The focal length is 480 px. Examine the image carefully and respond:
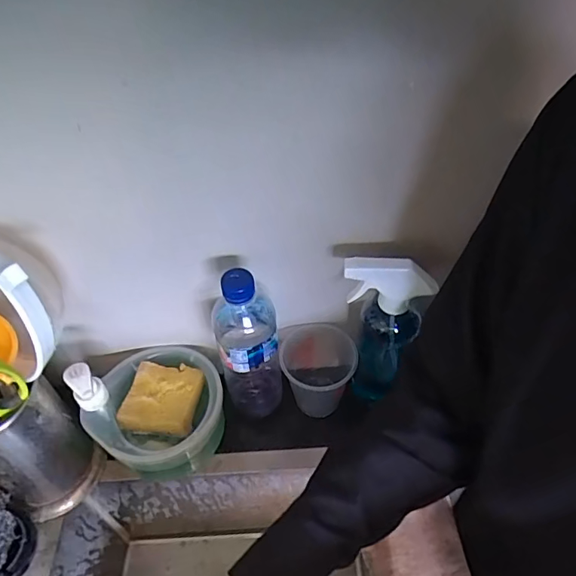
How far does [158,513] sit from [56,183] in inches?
17.14

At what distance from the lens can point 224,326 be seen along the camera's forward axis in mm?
528

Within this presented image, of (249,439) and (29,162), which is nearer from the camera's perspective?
(29,162)

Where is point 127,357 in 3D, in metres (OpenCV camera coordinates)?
(-0.197, 0.085, 0.583)

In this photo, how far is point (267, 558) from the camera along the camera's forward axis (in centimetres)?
37.7

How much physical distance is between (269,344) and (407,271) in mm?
158

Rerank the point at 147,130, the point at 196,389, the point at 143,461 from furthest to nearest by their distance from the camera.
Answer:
the point at 196,389 → the point at 143,461 → the point at 147,130

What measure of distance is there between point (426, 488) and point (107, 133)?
392 mm

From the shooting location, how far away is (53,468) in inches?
19.60

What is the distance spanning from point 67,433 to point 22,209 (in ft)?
0.791

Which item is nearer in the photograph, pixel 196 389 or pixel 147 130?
pixel 147 130

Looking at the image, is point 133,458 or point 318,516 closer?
point 318,516

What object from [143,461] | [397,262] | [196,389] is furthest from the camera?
[196,389]

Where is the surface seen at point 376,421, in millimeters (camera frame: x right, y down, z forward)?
(81, 121, 436)

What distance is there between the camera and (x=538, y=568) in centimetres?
35.7

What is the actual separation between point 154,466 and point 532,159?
0.449 meters

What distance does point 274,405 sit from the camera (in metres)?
0.598

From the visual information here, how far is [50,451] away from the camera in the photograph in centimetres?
48.6

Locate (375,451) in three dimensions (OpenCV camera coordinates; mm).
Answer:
(74, 139, 407)

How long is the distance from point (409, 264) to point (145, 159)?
0.830 ft

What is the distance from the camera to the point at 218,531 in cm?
69.0

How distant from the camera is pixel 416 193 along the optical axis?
0.418 meters

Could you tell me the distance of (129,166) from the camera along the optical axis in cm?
42.2
